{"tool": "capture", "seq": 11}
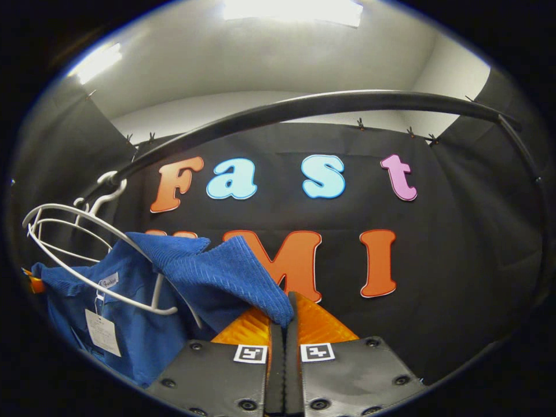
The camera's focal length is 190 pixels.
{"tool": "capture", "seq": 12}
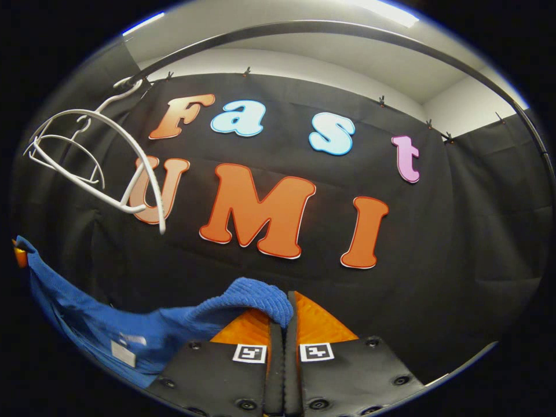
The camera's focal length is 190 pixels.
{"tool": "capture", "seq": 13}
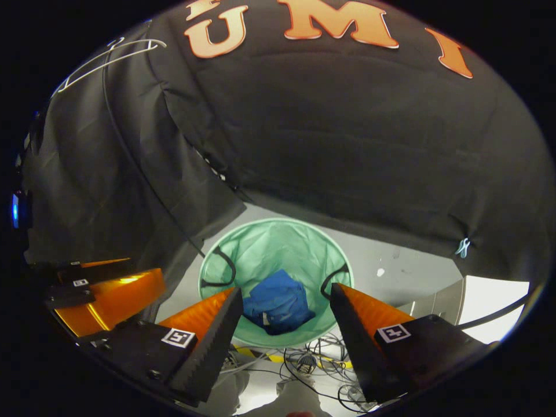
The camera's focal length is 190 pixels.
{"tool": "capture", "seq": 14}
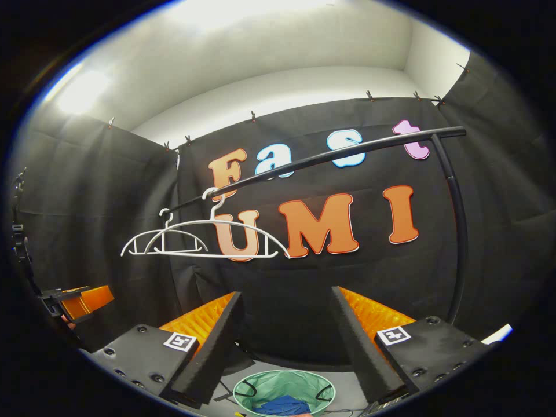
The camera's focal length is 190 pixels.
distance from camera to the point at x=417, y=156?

The camera is 28.9 inches from the point at x=417, y=156.

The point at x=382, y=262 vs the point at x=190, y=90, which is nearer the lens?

The closer one is the point at x=382, y=262.

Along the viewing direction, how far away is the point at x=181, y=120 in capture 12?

27.7 inches or so.

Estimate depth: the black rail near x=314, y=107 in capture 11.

It's roughly 4.8 inches from the lens.

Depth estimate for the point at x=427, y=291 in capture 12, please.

It's about 22.0 inches away.

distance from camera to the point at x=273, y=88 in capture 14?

I'd say 59.3 inches.

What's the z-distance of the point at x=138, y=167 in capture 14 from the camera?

It's roughly 38.5 inches from the lens.

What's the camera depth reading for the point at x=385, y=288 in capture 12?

It's 22.0 inches away.

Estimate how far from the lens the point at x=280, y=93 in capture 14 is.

Roughly 57.5 inches from the viewpoint.

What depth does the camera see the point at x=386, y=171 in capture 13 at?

Roughly 25.3 inches from the viewpoint.

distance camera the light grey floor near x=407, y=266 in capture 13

That's 34.7 inches.

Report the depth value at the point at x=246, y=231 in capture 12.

About 23.3 inches from the camera.

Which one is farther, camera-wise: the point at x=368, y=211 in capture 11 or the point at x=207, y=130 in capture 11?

The point at x=368, y=211 in capture 11 is more distant.

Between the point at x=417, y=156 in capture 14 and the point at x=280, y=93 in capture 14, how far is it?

Looks like 54.5 inches.

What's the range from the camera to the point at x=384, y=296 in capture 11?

20.2 inches or so.

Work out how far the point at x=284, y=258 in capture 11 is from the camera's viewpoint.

I'd say 24.3 inches.

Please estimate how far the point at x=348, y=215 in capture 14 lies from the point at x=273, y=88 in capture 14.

Straight line: 64.3 inches.

